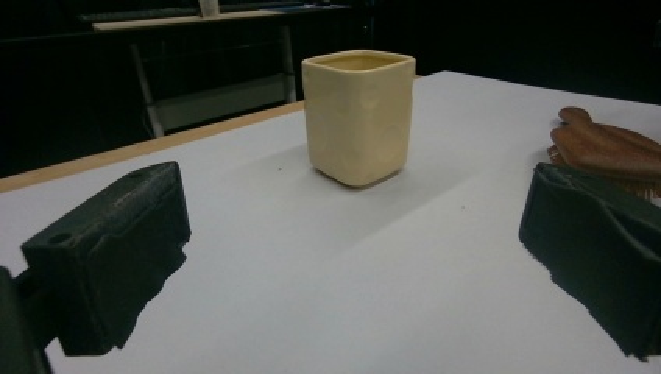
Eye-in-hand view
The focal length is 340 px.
Q1. Would a 0.07 metres slot accommodate the cup near (359, 117) widthwise?
A1. no

Q2. Let me know the depth of the hairbrush near (602, 148).
A2. 0.278 metres

